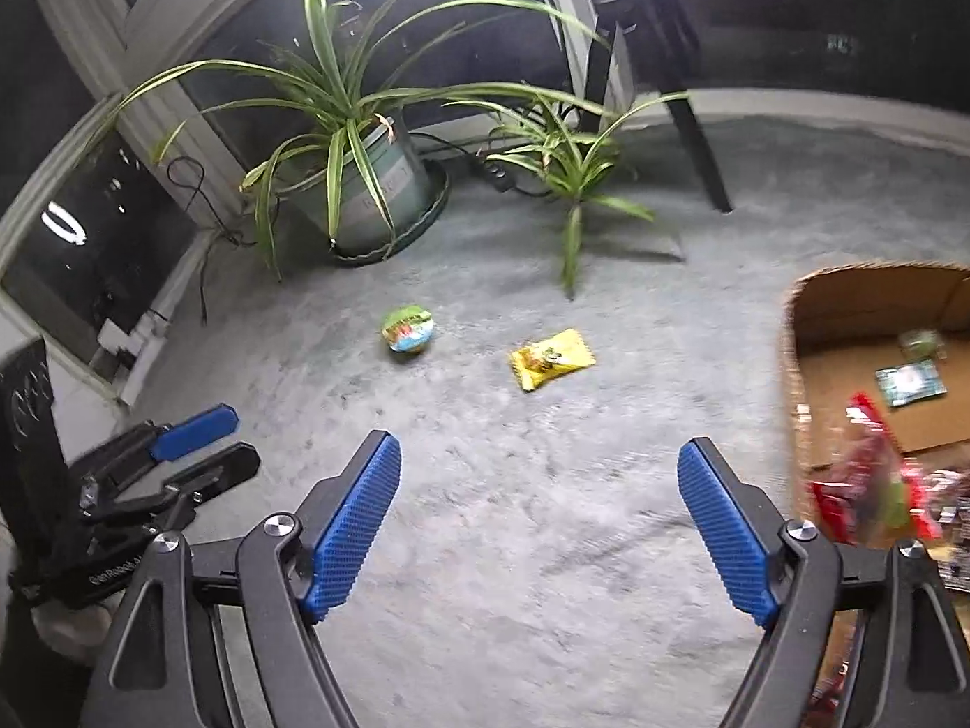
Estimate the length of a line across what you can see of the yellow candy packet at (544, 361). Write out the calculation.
True span ~ 5.0 cm
Opposite edges: (515, 374), (585, 344)
Span in the image = sqrt((585 - 515)**2 + (374 - 344)**2) = 76 px
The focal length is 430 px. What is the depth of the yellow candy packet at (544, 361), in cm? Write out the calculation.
Distance = focal length * true span / span in the image = 430 * 5.0 / 76 = 28.3 cm
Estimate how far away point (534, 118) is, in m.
0.27
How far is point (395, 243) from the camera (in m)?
0.39
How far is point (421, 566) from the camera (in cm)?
22.8
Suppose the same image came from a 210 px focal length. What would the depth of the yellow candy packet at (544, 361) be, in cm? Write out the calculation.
Distance = focal length * true span / span in the image = 210 * 5.0 / 76 = 13.8 cm
